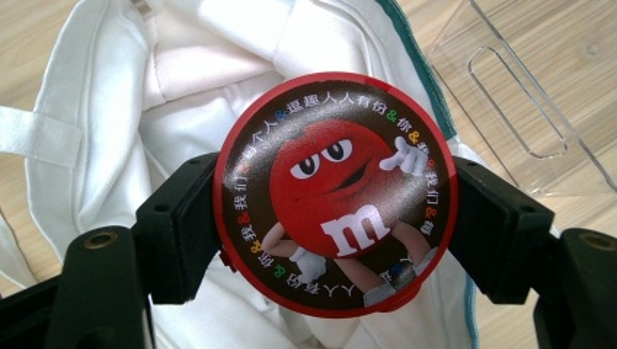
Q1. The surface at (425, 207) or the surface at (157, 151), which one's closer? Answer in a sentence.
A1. The surface at (425, 207) is closer to the camera.

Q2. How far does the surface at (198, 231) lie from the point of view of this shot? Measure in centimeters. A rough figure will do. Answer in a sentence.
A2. It's 8 cm away.

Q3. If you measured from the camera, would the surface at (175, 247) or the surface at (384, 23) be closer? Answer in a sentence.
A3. The surface at (175, 247) is in front.

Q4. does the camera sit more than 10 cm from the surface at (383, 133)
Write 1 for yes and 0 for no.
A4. 0

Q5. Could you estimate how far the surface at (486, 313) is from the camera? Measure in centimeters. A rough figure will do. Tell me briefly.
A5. Close to 25 cm.

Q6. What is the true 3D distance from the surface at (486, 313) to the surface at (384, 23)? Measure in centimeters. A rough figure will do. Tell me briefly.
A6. 23 cm or so.

